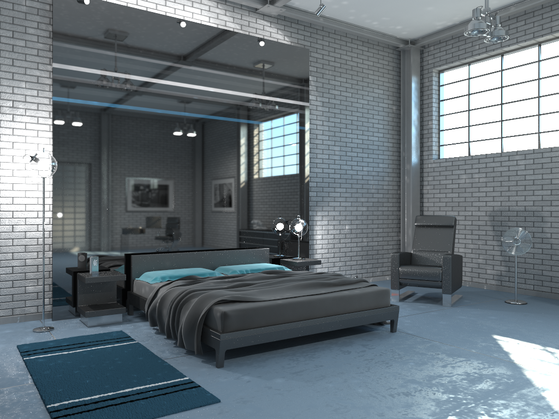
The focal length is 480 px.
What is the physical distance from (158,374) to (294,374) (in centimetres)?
97

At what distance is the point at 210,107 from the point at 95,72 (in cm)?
141

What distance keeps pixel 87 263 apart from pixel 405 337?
3.42 m

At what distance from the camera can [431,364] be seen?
12.1 feet

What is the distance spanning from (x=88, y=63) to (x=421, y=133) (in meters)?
5.36

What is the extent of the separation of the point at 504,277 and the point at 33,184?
624 cm

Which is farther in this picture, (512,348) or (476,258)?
(476,258)

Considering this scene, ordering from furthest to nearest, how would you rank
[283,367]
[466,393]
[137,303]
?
[137,303] → [283,367] → [466,393]

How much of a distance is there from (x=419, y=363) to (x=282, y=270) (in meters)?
2.00

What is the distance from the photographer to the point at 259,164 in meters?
6.52

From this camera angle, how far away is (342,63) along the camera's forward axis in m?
7.55

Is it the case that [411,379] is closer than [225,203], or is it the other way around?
[411,379]

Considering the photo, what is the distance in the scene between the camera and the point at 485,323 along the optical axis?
4996 mm

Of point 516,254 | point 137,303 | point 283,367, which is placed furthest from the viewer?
point 516,254

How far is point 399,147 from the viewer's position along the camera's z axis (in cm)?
828

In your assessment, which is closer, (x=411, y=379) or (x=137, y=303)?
(x=411, y=379)

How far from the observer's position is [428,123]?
8.07 metres

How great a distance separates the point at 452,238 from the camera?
6474mm

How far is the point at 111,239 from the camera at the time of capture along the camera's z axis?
5.43 meters

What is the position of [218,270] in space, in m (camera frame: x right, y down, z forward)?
(-0.73, 0.73, 5.84)

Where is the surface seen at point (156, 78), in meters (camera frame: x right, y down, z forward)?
(-1.45, -1.54, 5.72)

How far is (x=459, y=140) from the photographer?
780cm

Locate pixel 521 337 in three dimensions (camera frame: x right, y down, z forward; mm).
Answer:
(2218, 1180, 4444)
